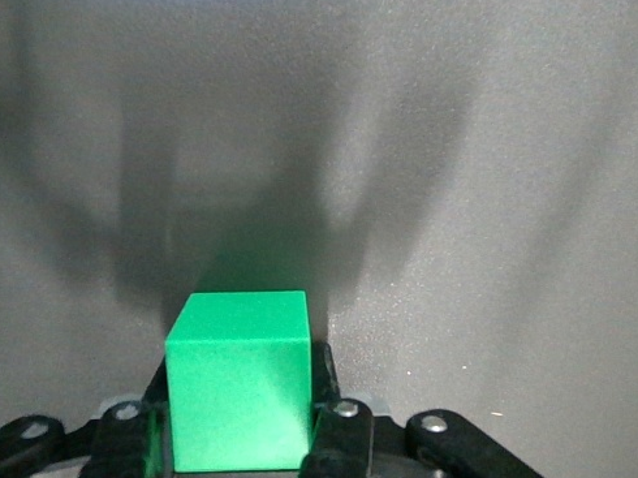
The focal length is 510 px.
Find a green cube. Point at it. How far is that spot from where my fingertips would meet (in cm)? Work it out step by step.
Where the fingertips would meet: pixel (251, 394), depth ≈ 16.4 cm
Green cube: pixel (238, 382), depth ≈ 12.3 cm
Forward = object depth - fingertip depth = 12.3 - 16.4 = -4.1 cm
Right of the fingertips ≈ 0.0 cm
Down from the fingertips ≈ -1.9 cm
Straight-line distance = sqrt(forward^2 + right^2 + down^2) = sqrt((-4.1)^2 + 0.0^2 + (-1.9)^2) = 4.5 cm
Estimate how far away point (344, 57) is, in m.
0.130
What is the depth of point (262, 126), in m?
0.137
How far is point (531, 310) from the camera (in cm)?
16.0
